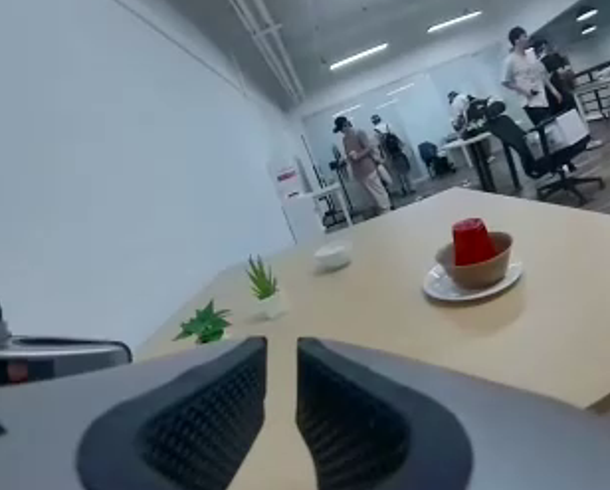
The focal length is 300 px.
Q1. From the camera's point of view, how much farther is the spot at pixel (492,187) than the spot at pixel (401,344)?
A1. 113.6 inches.

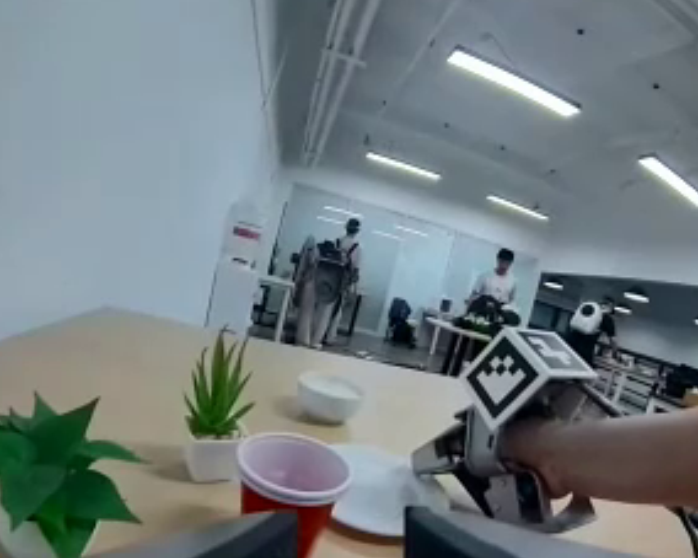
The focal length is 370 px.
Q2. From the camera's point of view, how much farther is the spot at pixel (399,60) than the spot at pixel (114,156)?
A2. 126.9 inches.

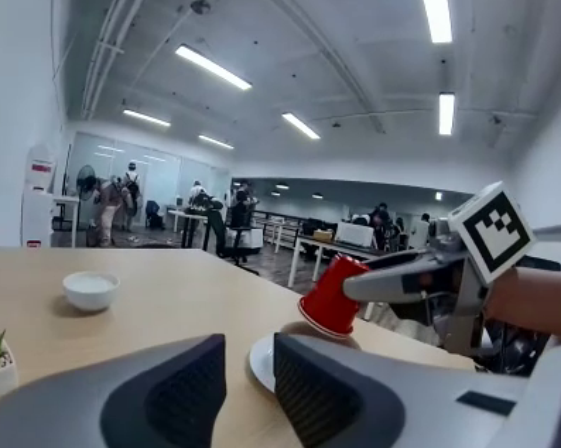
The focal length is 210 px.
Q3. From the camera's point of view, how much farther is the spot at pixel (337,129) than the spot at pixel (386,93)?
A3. 69.9 inches.

